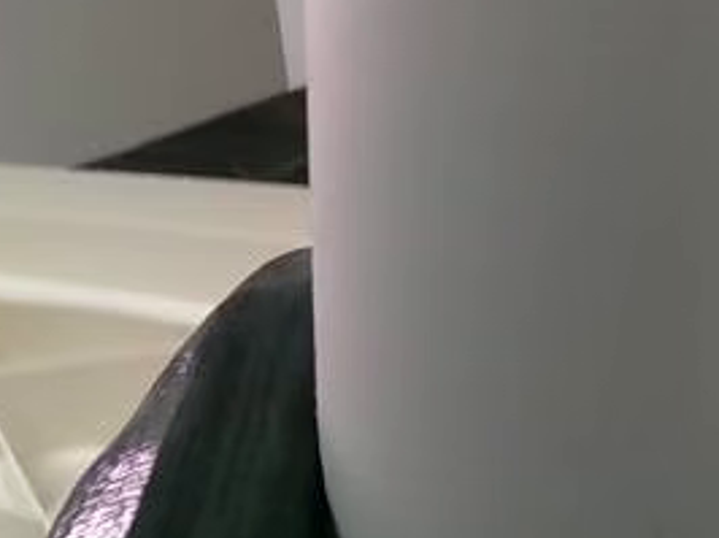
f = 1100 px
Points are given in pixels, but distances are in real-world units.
[request] If I drew a straight line from point (x=204, y=396) to point (x=331, y=160), how long would it be?
[reply] 1.6 centimetres
[request] If I drew a straight line from point (x=320, y=87) to point (x=582, y=533), how long would it be?
(a) 0.9 centimetres
(b) 5.0 centimetres
(c) 1.6 centimetres
(d) 2.8 centimetres
[reply] (d) 2.8 centimetres
[request] If I drew a straight line from point (x=263, y=301) to point (x=533, y=79), how long would it be?
(a) 4.6 centimetres
(b) 2.8 centimetres
(c) 7.5 centimetres
(d) 12.2 centimetres
[reply] (b) 2.8 centimetres
[request] what depth is point (x=312, y=509) at
(a) 6.4 centimetres
(b) 3.2 centimetres
(c) 1.7 centimetres
[reply] (a) 6.4 centimetres
[request] Is point (x=320, y=87) less than 13 centimetres out from the lens?
(a) Yes
(b) No
[reply] (a) Yes
[request] What is the distance between the camera and point (x=263, y=301)?
(a) 7.4 centimetres
(b) 11.1 centimetres
[reply] (a) 7.4 centimetres
[request] I need to know if point (x=533, y=79) is closer than 8 centimetres to the camera.
(a) No
(b) Yes
[reply] (b) Yes
[request] Compute the depth of point (x=204, y=396) in camera coordinates.
(a) 6.6 centimetres
(b) 37.4 centimetres
(c) 21.0 centimetres
(d) 11.8 centimetres
[reply] (a) 6.6 centimetres
